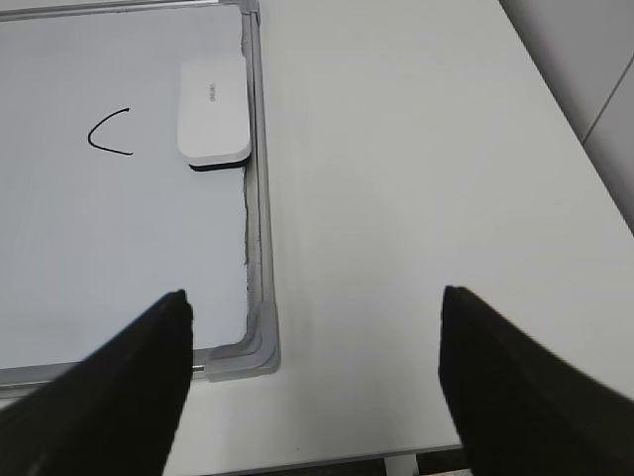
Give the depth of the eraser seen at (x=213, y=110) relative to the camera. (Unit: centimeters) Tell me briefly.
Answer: Along the camera's viewing axis, the eraser seen at (x=213, y=110) is 43.4 centimeters out.
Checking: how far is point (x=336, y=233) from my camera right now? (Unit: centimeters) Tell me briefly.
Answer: The range from the camera to point (x=336, y=233) is 38.6 centimeters.
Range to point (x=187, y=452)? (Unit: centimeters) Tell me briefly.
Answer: Seen from the camera, point (x=187, y=452) lies at a depth of 29.9 centimeters.
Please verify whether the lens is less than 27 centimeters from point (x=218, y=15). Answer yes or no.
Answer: No.
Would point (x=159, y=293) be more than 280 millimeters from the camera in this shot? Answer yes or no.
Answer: Yes.
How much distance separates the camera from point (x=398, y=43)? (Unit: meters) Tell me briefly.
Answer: Relative to the camera, point (x=398, y=43) sits at a depth of 0.523 meters.
